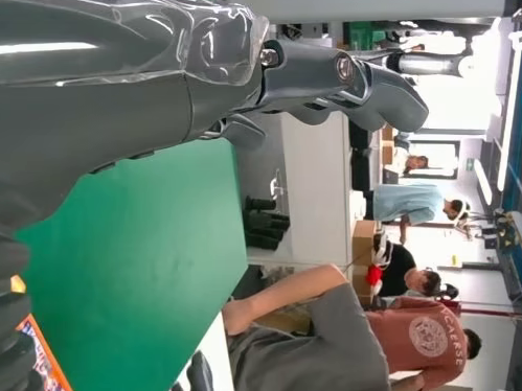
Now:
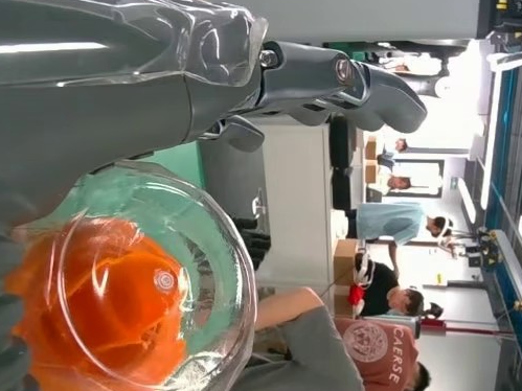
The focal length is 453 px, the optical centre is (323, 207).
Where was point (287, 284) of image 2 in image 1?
[306, 264]
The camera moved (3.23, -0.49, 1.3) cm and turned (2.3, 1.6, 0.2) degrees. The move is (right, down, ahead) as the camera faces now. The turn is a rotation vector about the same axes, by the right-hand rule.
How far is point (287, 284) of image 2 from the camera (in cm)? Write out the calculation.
In image 1: (306, 264)
Lens distortion: small
With the camera's turn undone = (306, 264) rotated by (-2.3, -1.6, -0.2) degrees = (293, 283)
Shift in x = 293 - 287 = 6 px, too small to triangulate
Depth ≈ 270.5 cm
